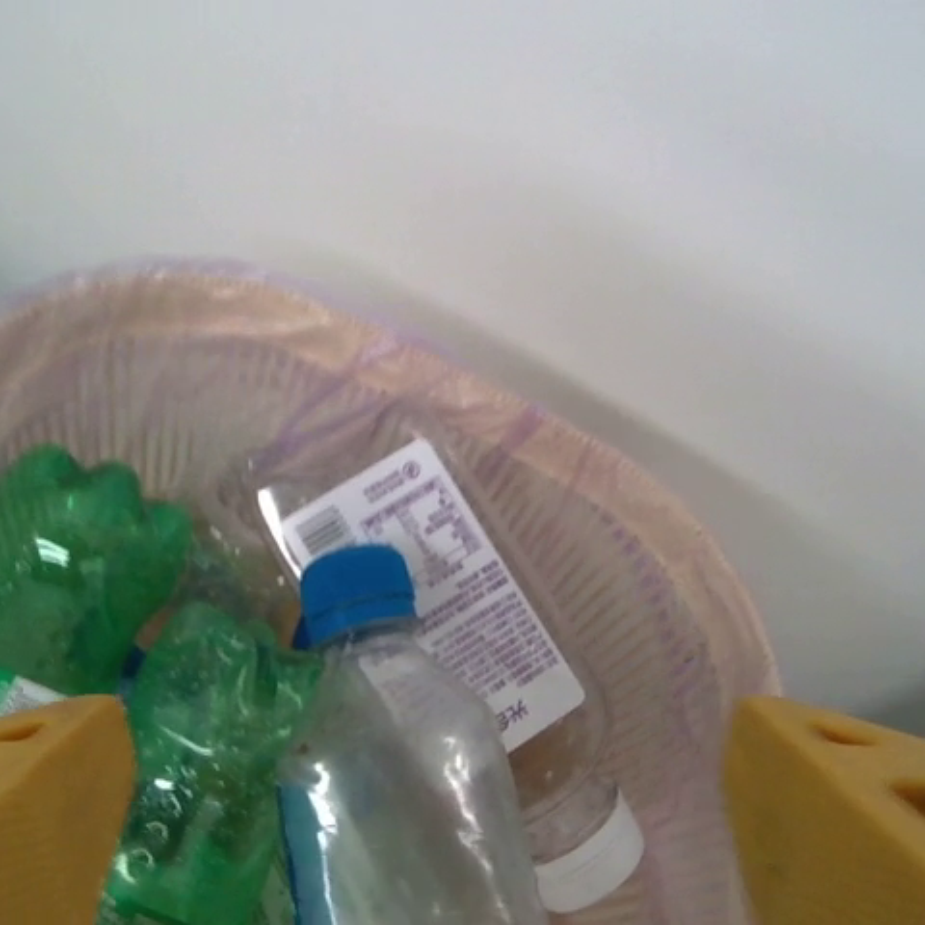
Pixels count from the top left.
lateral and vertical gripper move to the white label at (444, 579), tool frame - 0.01 m to the right, 0.06 m down
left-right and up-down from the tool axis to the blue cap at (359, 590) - 0.02 m to the left, 0.05 m down
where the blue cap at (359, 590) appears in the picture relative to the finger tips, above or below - above
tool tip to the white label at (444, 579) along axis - 0.12 m
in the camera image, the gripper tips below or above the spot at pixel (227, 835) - above
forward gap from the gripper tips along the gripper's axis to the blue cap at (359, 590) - 0.10 m
